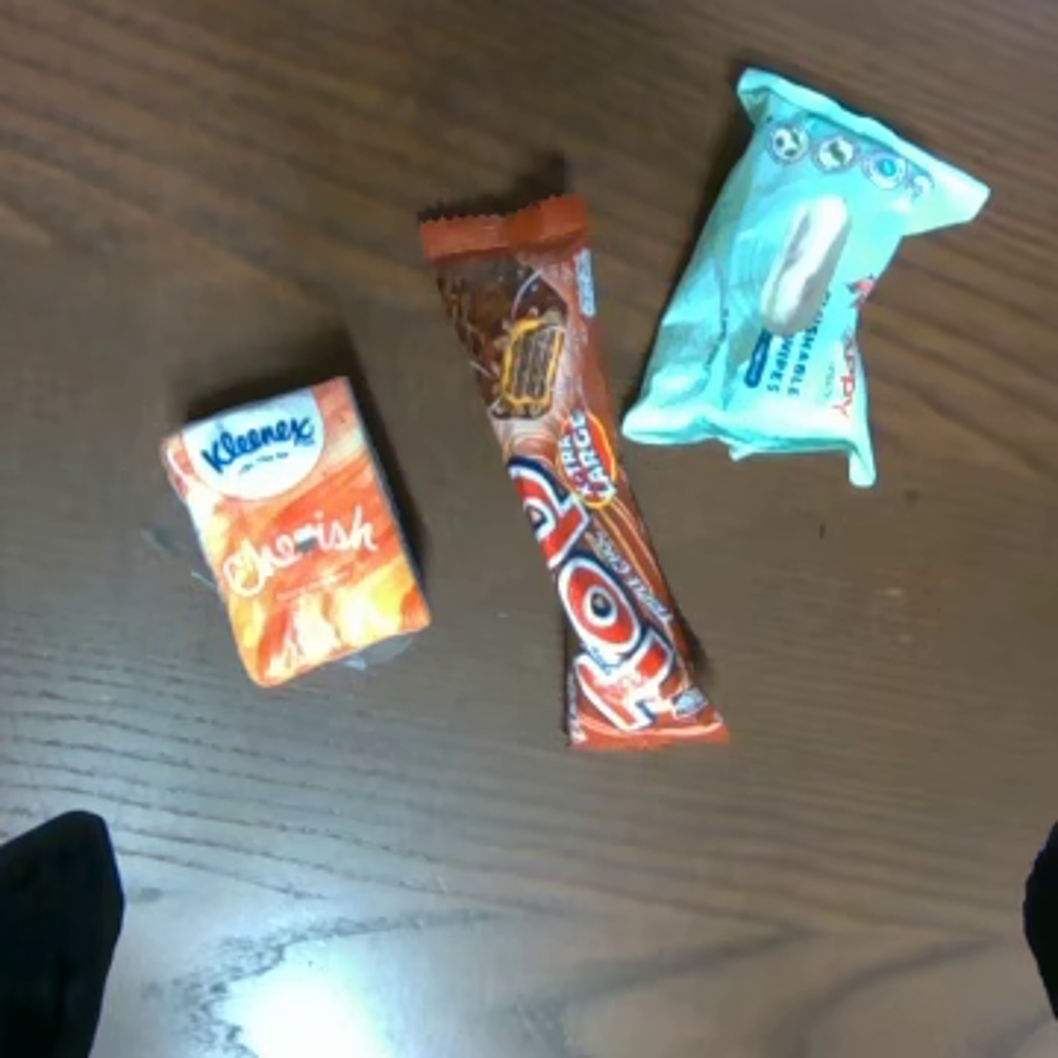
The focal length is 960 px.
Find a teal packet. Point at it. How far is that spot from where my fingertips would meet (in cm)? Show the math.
Where the fingertips would meet: at (563, 869), depth ≈ 9.5 cm
Teal packet: at (836, 189), depth ≈ 28.2 cm
Forward = object depth - fingertip depth = 28.2 - 9.5 = 18.7 cm
Right of the fingertips ≈ 7.9 cm
Down from the fingertips ≈ -13.5 cm
Total distance = sqrt(forward^2 + right^2 + down^2) = sqrt(18.7^2 + 7.9^2 + (-13.5)^2) = 24.4 cm
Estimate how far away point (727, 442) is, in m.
0.299
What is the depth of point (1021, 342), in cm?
35.4
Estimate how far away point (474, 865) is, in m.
0.311
